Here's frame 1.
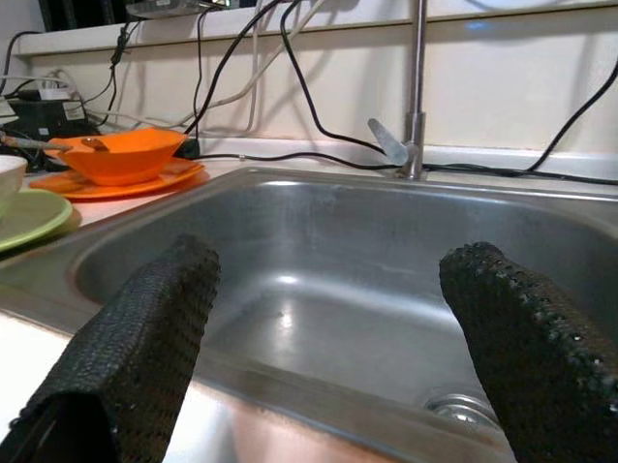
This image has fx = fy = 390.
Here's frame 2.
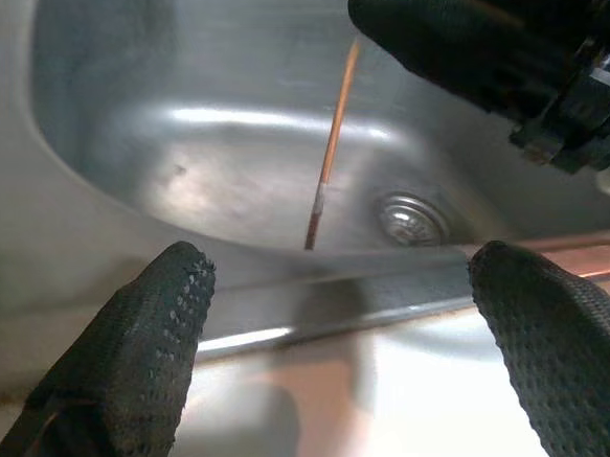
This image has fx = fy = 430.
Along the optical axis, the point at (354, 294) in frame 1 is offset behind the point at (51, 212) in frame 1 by 0.145 m.
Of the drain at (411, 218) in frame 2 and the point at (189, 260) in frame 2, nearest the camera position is the point at (189, 260) in frame 2.
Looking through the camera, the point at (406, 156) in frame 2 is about 0.542 m away.
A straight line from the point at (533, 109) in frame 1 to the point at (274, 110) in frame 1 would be 0.378 m long.
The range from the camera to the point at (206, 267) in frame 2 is 0.095 m.
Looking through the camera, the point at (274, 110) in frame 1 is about 0.647 m away.
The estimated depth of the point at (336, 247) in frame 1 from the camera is 0.549 m.
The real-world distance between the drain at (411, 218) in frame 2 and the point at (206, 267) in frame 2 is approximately 0.422 m.
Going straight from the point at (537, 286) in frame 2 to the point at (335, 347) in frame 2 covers 0.063 m.
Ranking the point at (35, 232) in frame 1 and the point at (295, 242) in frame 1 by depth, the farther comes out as the point at (295, 242) in frame 1.
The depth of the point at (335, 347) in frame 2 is 0.126 m.
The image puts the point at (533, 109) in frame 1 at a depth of 0.483 m.
